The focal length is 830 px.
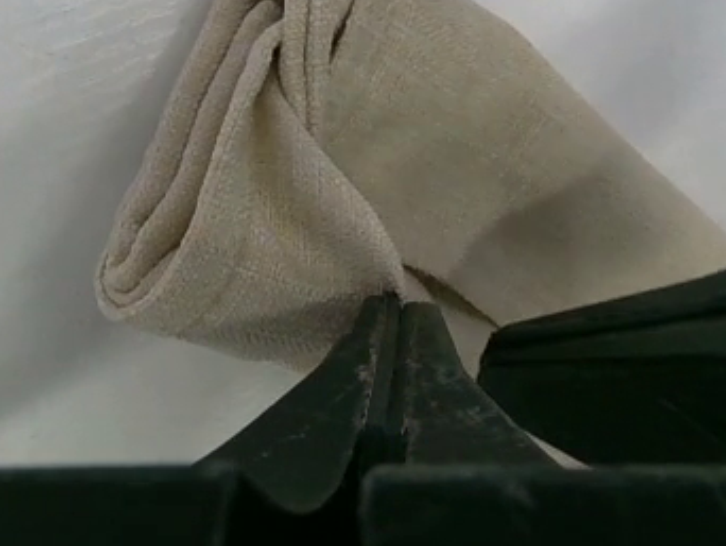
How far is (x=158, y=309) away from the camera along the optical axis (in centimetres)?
14.3

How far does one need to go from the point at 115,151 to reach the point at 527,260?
0.09 metres

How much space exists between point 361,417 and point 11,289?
0.311ft

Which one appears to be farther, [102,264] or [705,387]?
[102,264]

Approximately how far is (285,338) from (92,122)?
54 mm

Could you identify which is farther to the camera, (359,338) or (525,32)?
(525,32)

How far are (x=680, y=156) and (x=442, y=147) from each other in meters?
0.11

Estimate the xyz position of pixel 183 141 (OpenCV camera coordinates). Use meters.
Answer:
(-0.032, -0.024, 0.153)

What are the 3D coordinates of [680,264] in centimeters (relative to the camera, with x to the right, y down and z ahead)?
(8.2, -0.2, 20.7)

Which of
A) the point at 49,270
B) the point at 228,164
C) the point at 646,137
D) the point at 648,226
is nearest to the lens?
the point at 228,164

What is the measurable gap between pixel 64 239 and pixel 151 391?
0.04 m

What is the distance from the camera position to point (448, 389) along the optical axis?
0.10m

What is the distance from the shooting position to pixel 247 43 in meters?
0.15

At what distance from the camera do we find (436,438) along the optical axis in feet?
0.28

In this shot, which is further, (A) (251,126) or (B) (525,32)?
(B) (525,32)

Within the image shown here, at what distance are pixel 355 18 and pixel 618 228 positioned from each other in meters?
0.09

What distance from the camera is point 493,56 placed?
0.17m

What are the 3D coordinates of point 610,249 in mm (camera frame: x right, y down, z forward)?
(60, -6, 199)

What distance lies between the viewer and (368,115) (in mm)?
165

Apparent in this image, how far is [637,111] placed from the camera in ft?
0.76

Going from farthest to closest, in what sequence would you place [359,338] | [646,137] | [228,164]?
1. [646,137]
2. [228,164]
3. [359,338]

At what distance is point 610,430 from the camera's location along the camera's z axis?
0.14 meters

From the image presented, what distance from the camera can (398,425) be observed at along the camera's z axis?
0.09 meters
